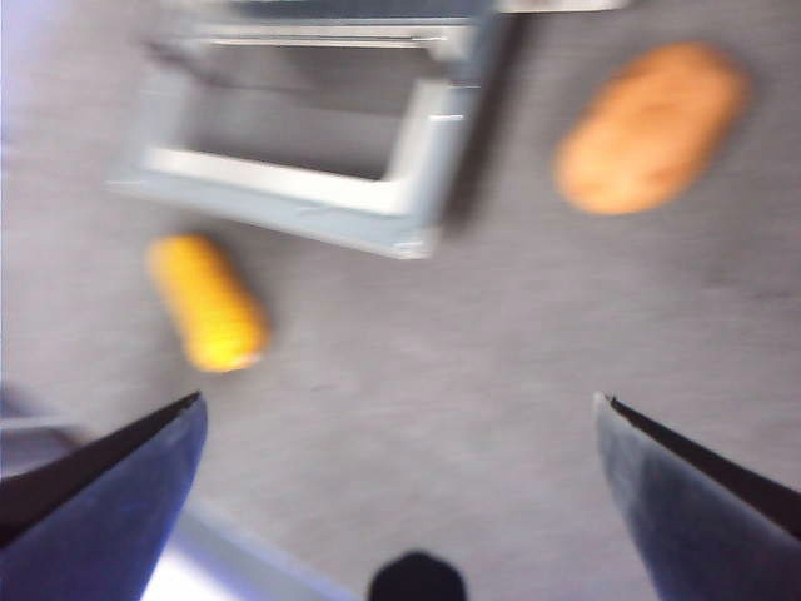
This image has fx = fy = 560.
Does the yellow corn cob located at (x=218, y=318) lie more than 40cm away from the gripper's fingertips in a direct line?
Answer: No
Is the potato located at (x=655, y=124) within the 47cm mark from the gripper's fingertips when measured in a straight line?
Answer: Yes
